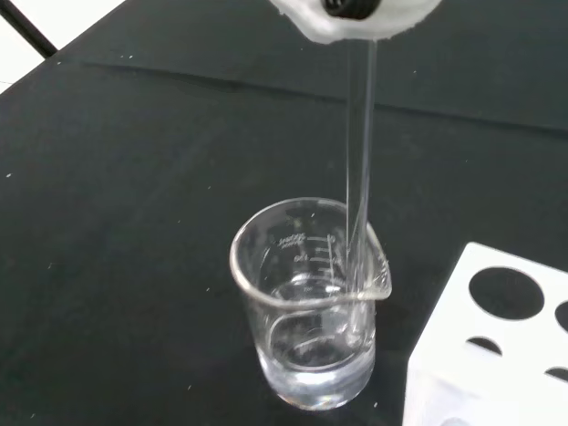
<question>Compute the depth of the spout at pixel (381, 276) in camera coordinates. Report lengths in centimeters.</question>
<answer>24.5</answer>
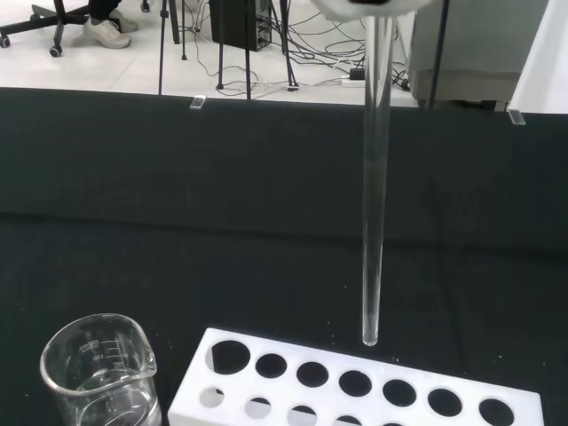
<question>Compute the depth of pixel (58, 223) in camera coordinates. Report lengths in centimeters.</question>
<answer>62.6</answer>
